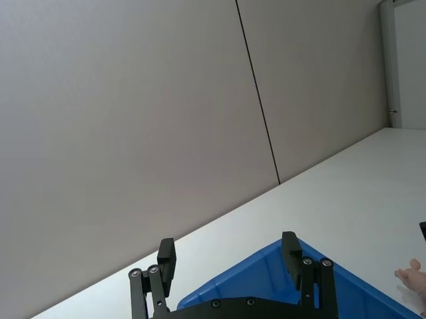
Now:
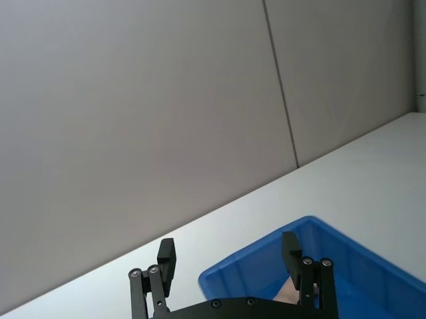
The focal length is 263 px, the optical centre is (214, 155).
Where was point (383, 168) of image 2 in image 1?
[361, 184]
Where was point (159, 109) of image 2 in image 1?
[139, 128]
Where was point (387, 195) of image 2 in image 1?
[364, 211]
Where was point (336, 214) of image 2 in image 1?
[317, 232]
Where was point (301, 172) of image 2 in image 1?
[282, 188]
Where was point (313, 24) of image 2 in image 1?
[291, 45]
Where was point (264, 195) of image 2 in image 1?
[246, 213]
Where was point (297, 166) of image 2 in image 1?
[279, 182]
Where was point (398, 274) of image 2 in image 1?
[377, 296]
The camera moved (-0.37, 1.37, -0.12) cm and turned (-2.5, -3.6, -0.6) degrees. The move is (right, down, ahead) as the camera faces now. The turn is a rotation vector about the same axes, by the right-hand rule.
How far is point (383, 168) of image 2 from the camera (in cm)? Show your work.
In image 1: (361, 184)
Lens distortion: small
With the camera's turn undone = (361, 184) rotated by (2.5, 3.6, 0.6) degrees = (383, 175)
Disparity in y = 175 - 168 = 7 px, too small to triangulate
Estimated depth: about 54.5 cm
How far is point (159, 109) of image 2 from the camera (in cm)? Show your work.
In image 1: (139, 128)
Lens distortion: small
With the camera's turn undone = (139, 128) rotated by (2.5, 3.6, 0.6) degrees = (157, 116)
Disparity in y = 116 - 109 = 7 px, too small to triangulate
Estimated depth: about 49.4 cm
